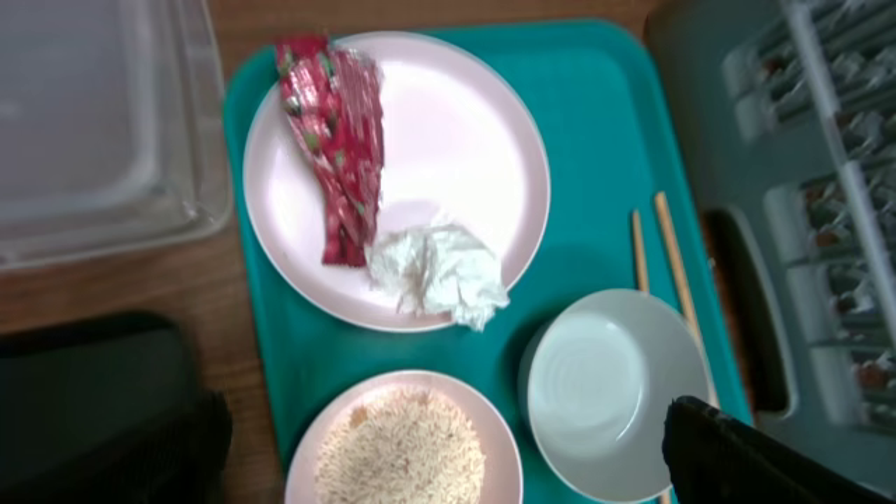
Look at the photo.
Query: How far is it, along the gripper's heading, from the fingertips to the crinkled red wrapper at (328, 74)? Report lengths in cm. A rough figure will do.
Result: About 21 centimeters
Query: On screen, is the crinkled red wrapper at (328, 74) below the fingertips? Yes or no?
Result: No
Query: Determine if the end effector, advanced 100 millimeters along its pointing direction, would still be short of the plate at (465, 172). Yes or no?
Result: Yes
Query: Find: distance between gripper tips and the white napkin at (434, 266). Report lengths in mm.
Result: About 160 millimeters
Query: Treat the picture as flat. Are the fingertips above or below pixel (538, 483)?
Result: Above
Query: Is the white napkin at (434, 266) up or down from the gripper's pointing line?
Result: Down
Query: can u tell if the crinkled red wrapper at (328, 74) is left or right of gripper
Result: Left
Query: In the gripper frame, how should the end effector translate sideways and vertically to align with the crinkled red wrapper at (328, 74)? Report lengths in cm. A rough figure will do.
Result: Left 7 centimeters and up 5 centimeters
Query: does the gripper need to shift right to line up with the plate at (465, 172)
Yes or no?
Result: Yes
